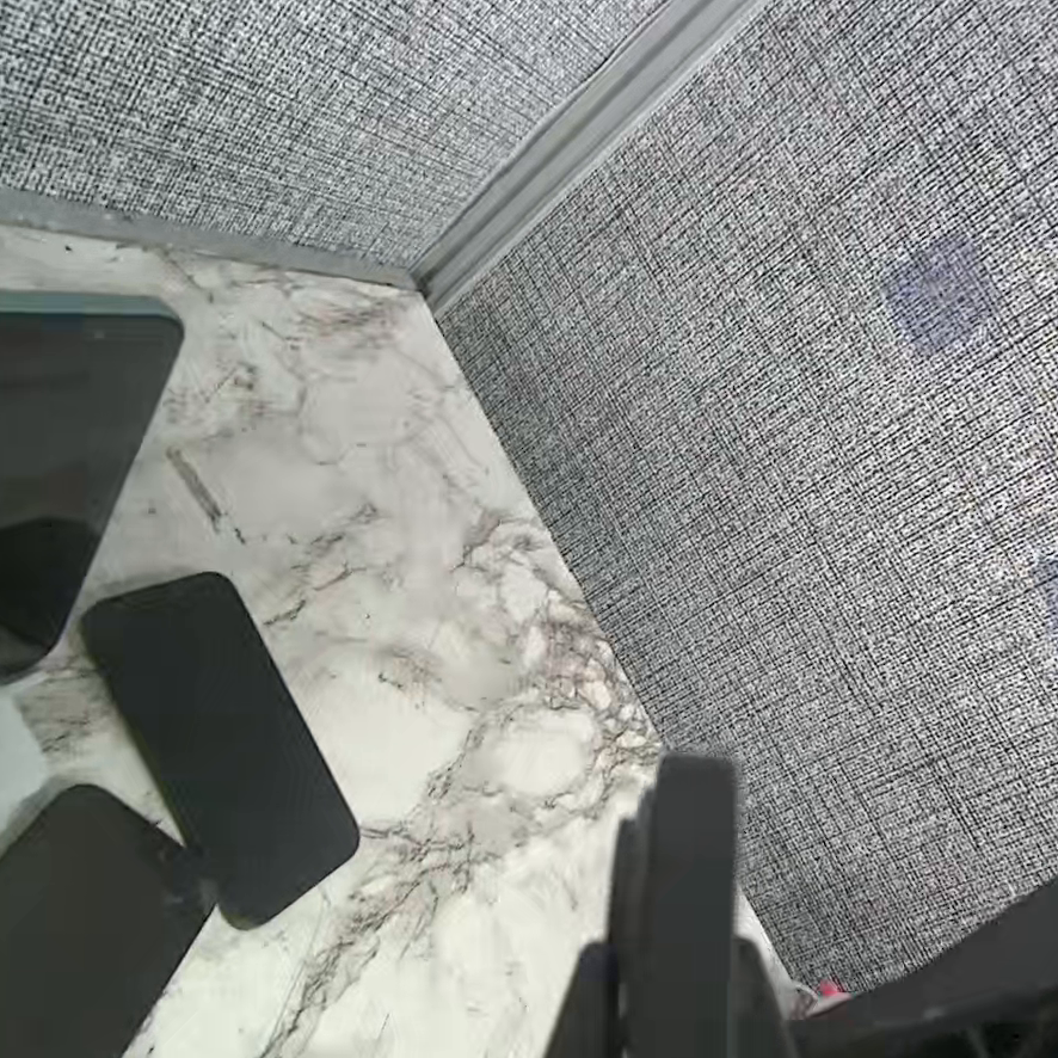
If an object at the centre and the flat black phone were listed from right to left, would the flat black phone be listed after or before the centre object?

After.

The flat black phone gets reached by a sideways scan starting at the image centre if the scan goes which way, right or left?

Left.

